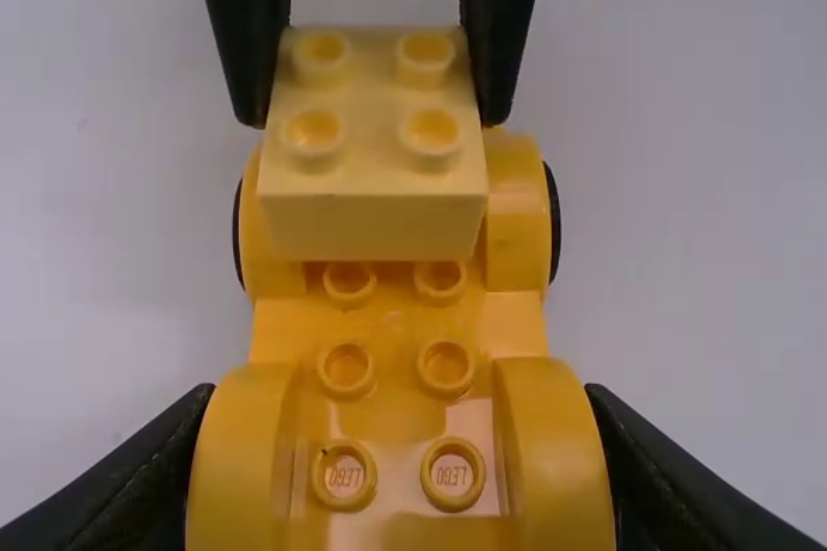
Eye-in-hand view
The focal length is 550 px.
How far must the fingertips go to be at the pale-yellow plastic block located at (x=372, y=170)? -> 4.5 cm
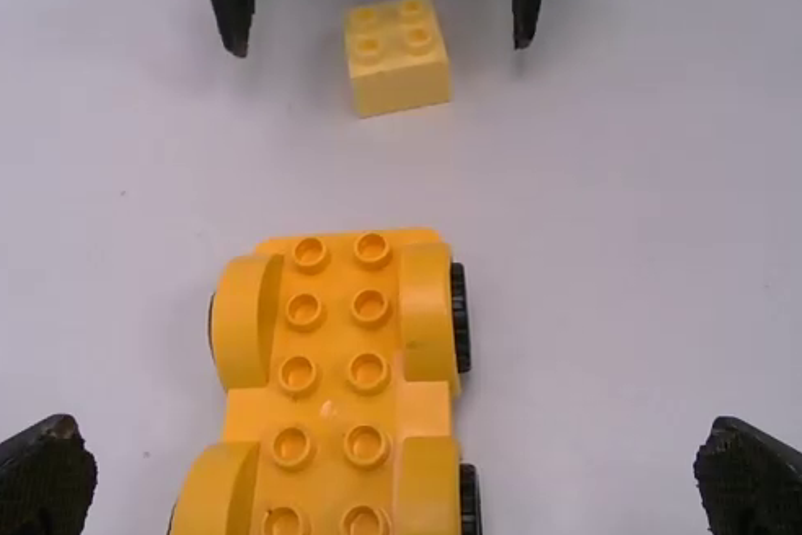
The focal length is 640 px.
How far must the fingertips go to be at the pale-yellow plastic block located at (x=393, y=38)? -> 14.7 cm
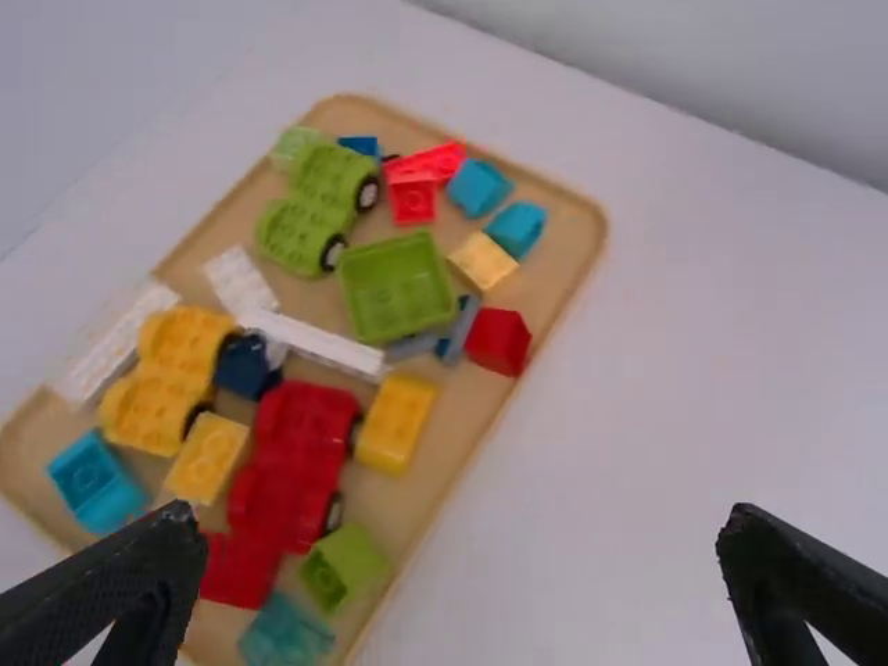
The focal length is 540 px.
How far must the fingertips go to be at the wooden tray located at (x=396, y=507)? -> 24.0 cm
